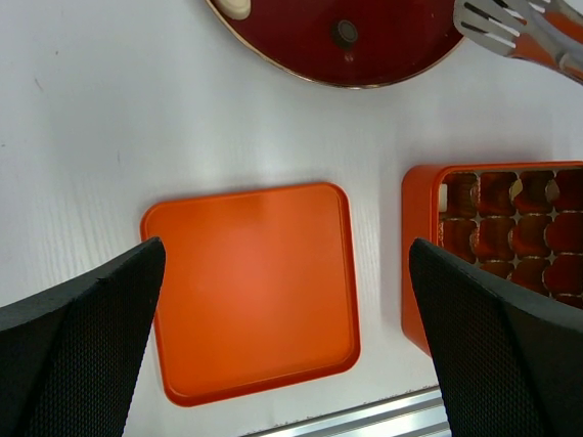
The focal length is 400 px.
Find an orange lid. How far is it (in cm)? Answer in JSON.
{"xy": [257, 313], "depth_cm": 37.1}
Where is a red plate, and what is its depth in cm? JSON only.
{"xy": [395, 2], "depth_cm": 37.3}
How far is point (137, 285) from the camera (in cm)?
12.4
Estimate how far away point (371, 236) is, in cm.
39.3
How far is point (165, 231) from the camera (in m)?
0.344
